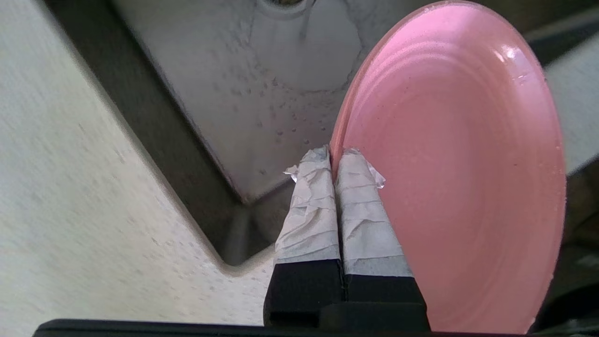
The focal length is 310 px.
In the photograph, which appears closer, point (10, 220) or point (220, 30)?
point (10, 220)

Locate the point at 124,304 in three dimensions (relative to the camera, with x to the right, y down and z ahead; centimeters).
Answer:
(-14.9, 11.5, 25.3)

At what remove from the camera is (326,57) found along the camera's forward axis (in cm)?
52.0

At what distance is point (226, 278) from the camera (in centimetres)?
26.6

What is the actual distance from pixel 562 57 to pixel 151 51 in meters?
0.547

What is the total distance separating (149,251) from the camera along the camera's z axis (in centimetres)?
25.4

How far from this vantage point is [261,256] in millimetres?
273

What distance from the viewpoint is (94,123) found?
0.791 ft

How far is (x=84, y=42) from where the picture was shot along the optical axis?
0.260 m

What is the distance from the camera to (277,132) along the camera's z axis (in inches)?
20.00

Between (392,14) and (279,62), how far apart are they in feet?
0.741

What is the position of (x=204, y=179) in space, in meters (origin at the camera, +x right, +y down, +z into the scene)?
(-0.125, 0.012, 0.396)

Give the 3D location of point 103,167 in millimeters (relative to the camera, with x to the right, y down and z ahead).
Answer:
(-160, -3, 244)

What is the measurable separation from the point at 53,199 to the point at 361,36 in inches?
19.52

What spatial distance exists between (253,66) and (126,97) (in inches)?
9.93

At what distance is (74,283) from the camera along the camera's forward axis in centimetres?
24.6

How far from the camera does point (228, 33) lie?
489 mm

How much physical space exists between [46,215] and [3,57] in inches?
4.91

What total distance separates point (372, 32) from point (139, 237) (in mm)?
489

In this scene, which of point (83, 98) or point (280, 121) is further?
point (280, 121)
